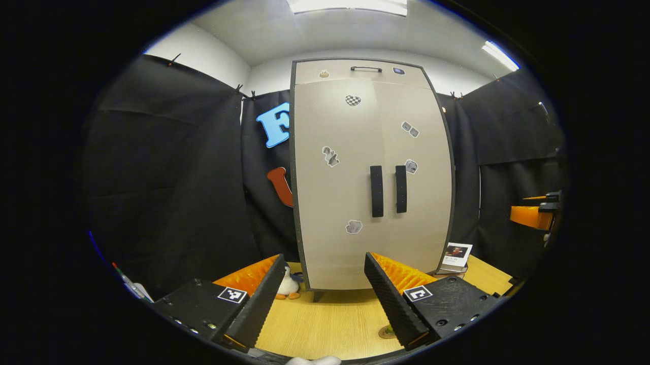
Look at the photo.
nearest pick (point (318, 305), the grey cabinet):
the grey cabinet
